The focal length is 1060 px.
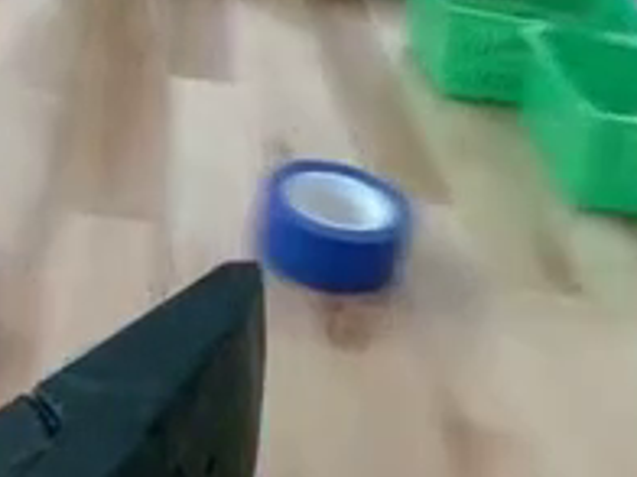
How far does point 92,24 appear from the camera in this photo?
1.935ft

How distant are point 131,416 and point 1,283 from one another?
32.0cm

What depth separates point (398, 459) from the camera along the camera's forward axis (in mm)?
342

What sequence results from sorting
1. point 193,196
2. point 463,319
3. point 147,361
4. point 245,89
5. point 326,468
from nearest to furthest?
point 147,361, point 326,468, point 463,319, point 193,196, point 245,89

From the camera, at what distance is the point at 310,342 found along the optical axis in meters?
0.38

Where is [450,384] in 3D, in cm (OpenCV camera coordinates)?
(4.7, 5.2, 37.9)

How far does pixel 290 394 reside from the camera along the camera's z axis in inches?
14.18

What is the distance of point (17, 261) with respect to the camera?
39.2 centimetres

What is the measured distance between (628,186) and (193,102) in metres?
0.22

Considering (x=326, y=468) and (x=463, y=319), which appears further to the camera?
(x=463, y=319)

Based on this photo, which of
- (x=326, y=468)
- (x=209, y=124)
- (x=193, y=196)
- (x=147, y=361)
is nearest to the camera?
(x=147, y=361)

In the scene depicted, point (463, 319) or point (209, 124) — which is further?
point (209, 124)

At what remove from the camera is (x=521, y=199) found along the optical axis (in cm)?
51.2

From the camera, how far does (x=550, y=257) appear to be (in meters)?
0.47

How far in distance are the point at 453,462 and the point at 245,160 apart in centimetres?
19.7

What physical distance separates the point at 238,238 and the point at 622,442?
16.9cm

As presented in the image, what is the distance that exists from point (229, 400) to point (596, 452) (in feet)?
0.97

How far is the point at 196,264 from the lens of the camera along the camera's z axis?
0.41 meters

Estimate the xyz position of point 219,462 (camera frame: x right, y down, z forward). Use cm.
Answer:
(-0.8, 1.9, 9.1)

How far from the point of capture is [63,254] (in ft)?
1.32

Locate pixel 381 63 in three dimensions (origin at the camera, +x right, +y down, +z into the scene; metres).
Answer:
(0.039, -0.106, 0.628)

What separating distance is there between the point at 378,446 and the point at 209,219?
0.14 m
